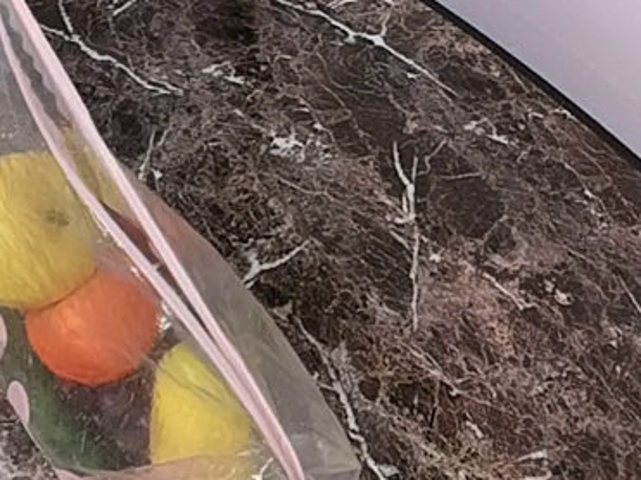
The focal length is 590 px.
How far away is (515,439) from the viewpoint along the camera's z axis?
39.2cm

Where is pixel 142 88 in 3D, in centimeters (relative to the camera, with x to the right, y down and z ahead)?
(-16.8, -14.2, 52.9)

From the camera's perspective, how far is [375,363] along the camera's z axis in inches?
16.36

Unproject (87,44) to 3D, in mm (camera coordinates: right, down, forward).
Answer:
(-241, -202, 557)

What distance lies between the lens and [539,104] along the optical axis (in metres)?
0.541

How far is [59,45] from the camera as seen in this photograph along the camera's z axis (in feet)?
1.828

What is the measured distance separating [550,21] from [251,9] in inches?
12.10

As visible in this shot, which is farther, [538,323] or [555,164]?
[555,164]

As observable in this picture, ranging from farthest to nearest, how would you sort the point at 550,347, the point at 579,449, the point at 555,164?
the point at 555,164
the point at 550,347
the point at 579,449

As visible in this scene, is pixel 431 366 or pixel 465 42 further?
pixel 465 42

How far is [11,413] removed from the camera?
1.247ft

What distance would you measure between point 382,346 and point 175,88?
30.2cm

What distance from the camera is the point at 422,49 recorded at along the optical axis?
56.7cm

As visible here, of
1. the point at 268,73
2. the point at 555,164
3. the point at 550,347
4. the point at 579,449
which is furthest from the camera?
the point at 268,73

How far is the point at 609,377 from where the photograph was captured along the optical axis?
41.5 cm

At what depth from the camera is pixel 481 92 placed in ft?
1.784

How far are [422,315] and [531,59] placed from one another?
32.0 centimetres

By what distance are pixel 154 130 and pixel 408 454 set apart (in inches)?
13.48

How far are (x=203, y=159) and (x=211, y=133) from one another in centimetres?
2.8

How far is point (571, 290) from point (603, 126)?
21.0 cm

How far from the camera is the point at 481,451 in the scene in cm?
38.8

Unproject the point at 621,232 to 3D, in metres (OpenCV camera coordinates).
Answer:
(0.265, -0.005, 0.477)

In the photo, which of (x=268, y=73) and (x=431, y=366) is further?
(x=268, y=73)
